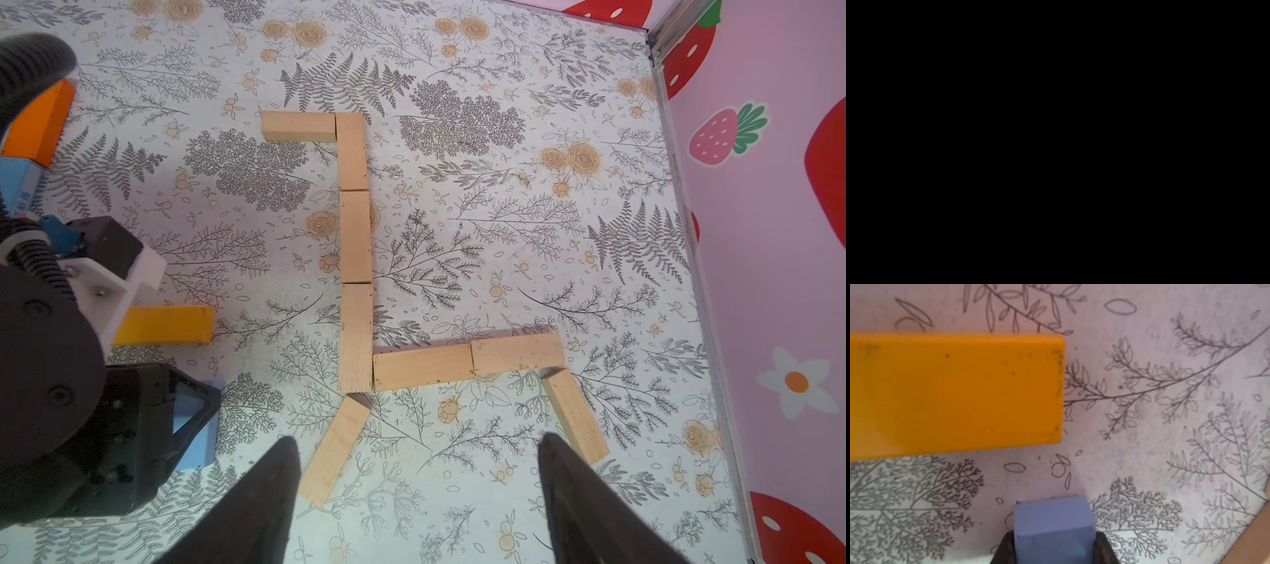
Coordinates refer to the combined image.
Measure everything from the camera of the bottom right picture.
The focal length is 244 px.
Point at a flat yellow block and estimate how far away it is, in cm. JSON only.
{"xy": [887, 395], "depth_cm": 5.8}
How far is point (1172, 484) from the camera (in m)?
0.10
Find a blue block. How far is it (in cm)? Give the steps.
Pixel: (1053, 528)
Edges: (1016, 556), (1092, 553)
Size in pixels = √((1092 - 1016)² + (556 - 553)²) = 76 px
Physical size ≈ 2.6 cm
Distance from the camera = focal length · physical size / size in pixels = 244 · 2.6 / 76 = 8.3 cm
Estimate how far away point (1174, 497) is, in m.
0.11
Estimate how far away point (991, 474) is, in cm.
8.3
